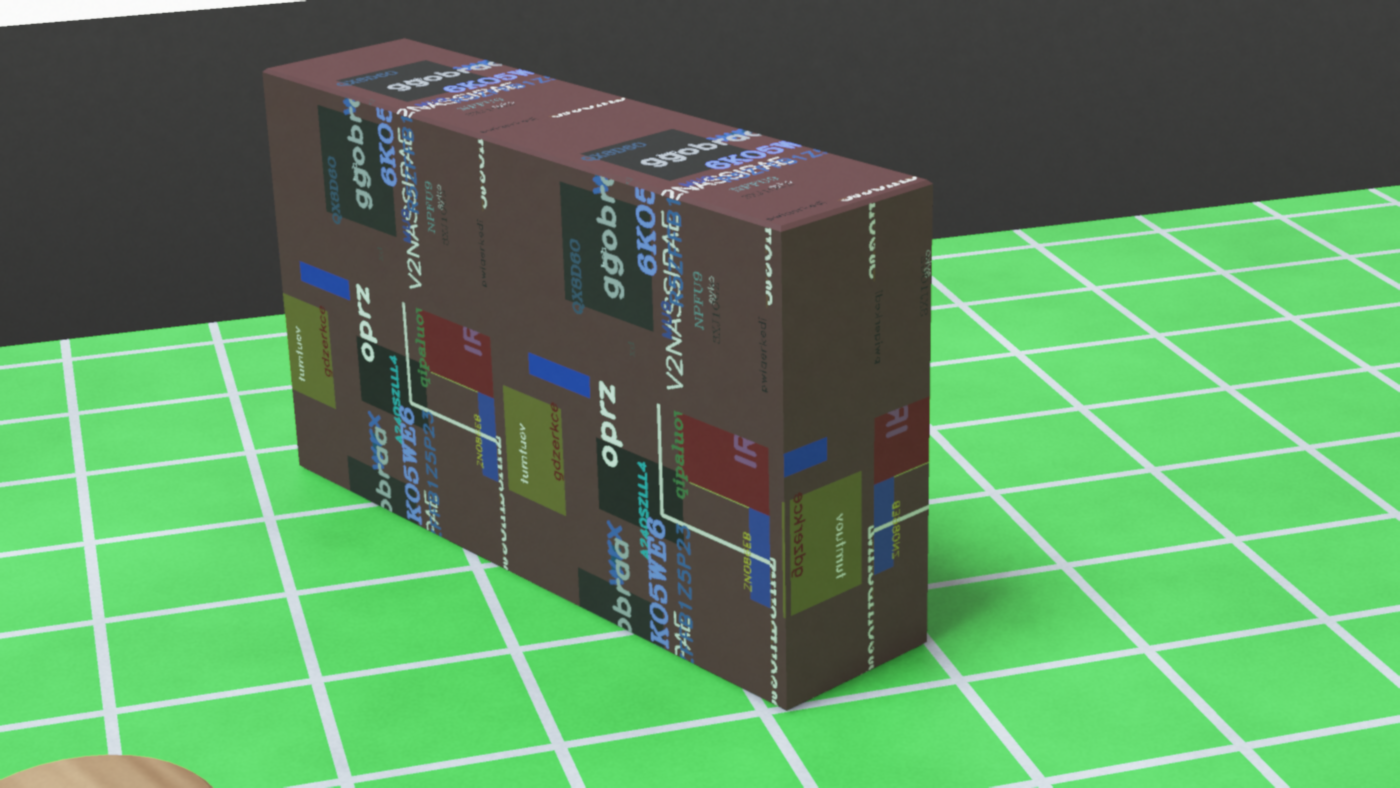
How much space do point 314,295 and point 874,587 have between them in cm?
15.7

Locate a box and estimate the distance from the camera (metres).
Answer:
[615,353], 0.469 metres

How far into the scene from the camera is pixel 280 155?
54.2 cm

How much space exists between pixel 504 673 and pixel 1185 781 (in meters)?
0.13

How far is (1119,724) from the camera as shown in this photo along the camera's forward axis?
0.45 metres

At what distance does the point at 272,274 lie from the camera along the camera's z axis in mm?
3225

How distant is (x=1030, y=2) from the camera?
460.1 centimetres

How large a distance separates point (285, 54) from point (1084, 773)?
4062mm

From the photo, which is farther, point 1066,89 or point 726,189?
point 1066,89

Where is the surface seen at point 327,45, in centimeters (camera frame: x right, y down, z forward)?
(-68.0, -63.6, 441.4)

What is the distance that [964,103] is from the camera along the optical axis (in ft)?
12.93

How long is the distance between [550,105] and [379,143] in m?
0.04

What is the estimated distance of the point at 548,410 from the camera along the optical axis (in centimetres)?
49.1

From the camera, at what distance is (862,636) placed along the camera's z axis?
1.540 ft

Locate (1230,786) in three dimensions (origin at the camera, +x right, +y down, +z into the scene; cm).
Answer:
(9.5, 7.0, 43.2)

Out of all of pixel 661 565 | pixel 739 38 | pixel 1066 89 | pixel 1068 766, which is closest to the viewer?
pixel 1068 766

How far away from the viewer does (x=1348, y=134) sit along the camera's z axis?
372.1cm

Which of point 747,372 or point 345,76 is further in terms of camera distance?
point 345,76
